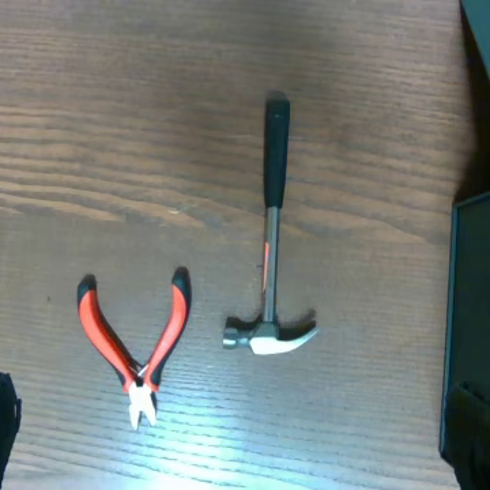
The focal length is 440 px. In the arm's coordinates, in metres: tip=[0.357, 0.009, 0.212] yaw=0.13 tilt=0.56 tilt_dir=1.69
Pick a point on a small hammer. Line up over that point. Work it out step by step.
Small hammer: pixel (259, 334)
Where the gripper would land: (228, 326)
Error right in the picture: about 0.022 m
Error up in the picture: about -0.005 m
Picture right, in the arm's axes = (cos(yaw), sin(yaw)) = (cos(0.13), sin(0.13)) = (0.992, 0.130)
Picture up, in the arm's axes = (-sin(yaw), cos(yaw)) = (-0.130, 0.992)
Move = error right * picture right + error up * picture up = 0.022 * (0.992, 0.130) + (-0.005) * (-0.130, 0.992) = (0.022, -0.002) m
Goal = tip + move = (0.357, 0.009) + (0.022, -0.002) = (0.379, 0.007) m
Distance to move = sqrt(0.022^2 + (-0.002)^2) = 0.022 m
Already lined up (within 0.02 m)? 0.022 >= 0.02, so no
